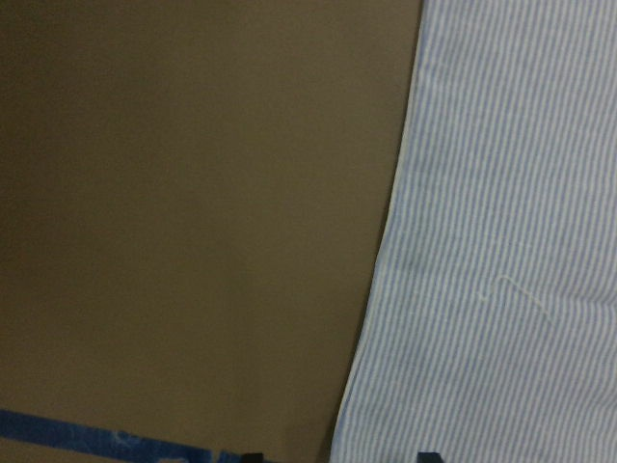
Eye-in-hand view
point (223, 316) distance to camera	15.6 cm
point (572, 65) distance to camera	15.4 cm
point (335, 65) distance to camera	15.1 cm
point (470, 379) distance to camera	16.0 cm
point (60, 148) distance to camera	15.0 cm
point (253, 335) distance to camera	15.7 cm
